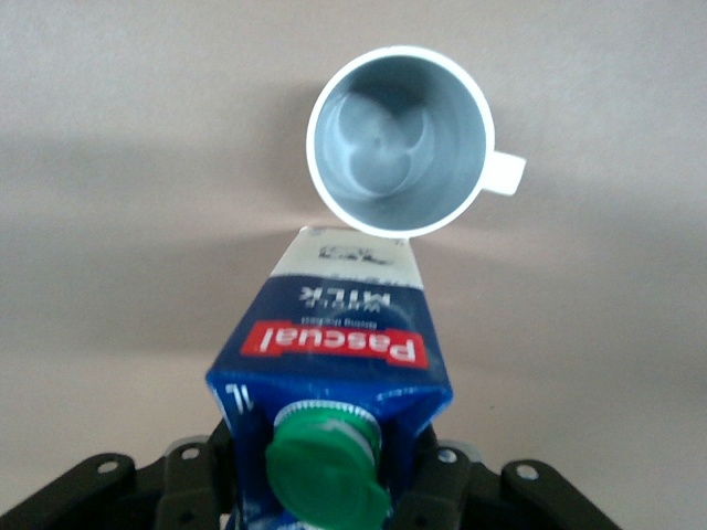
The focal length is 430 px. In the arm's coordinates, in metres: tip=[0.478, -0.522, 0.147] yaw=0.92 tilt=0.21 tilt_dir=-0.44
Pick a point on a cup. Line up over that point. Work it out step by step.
Cup: pixel (401, 155)
Going straight down, the gripper lands at: (332, 294)
Error right in the image ≈ 0.049 m
Error up in the image ≈ 0.096 m
Image right, in the arm's axes = (cos(yaw), sin(yaw)) = (cos(0.92), sin(0.92)) = (0.606, 0.796)
Image up, in the arm's axes = (-sin(yaw), cos(yaw)) = (-0.796, 0.606)
Move = error right * image right + error up * image up = 0.049 * (0.606, 0.796) + 0.096 * (-0.796, 0.606) = (-0.047, 0.097) m
Target = tip + move = (0.478, -0.522) + (-0.047, 0.097) = (0.431, -0.425) m
Distance to move = sqrt((-0.047)^2 + 0.097^2) = 0.108 m
Lined up already (within 0.02 m)? 0.108 >= 0.02, so no
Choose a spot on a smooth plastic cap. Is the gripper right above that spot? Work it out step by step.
Smooth plastic cap: pixel (323, 455)
Going straight down, the gripper lands at: (332, 294)
Error right in the image ≈ 0.000 m
Error up in the image ≈ 0.029 m (measured in the arm's xy plane; from this camera angle, the point appears below the landing spot)
Image right, in the arm's axes = (cos(yaw), sin(yaw)) = (cos(0.92), sin(0.92)) = (0.606, 0.796)
Image up, in the arm's axes = (-sin(yaw), cos(yaw)) = (-0.796, 0.606)
Move = error right * image right + error up * image up = 0.000 * (0.606, 0.796) + 0.029 * (-0.796, 0.606) = (-0.023, 0.018) m
Target = tip + move = (0.478, -0.522) + (-0.023, 0.018) = (0.455, -0.504) m
Distance to move = sqrt((-0.023)^2 + 0.018^2) = 0.029 m
Lined up (within 0.02 m)? 0.029 >= 0.02, so no
